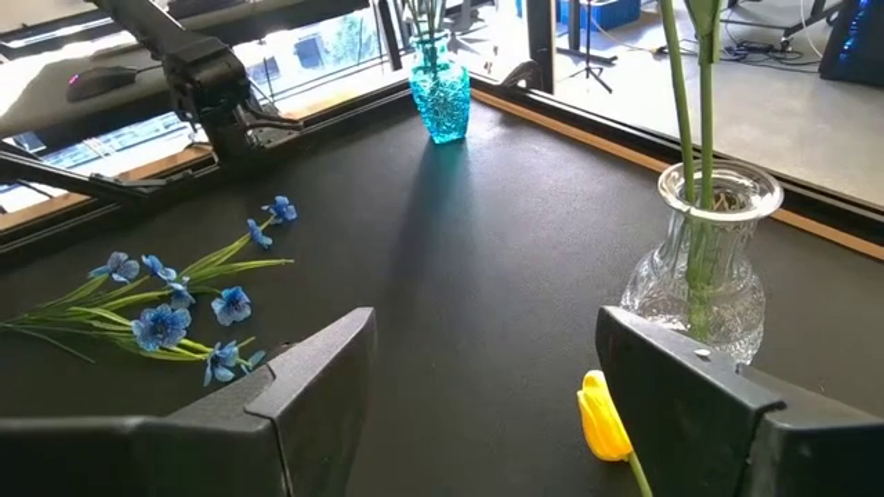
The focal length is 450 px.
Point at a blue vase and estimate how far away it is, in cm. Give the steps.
Position in the image: (439, 78)
Endpoints: (428, 39), (454, 140)
Size in the image = √((454 - 428)² + (140 - 39)²) = 104 px
Physical size ≈ 12.3 cm
Depth = focal length × physical size / size in the image = 450 × 12.3 / 104 = 53.2 cm
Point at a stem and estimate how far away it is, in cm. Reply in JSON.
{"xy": [673, 60], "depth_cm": 20.4}
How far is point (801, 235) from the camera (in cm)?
36.2
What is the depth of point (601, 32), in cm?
347.6
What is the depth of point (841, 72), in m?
2.311
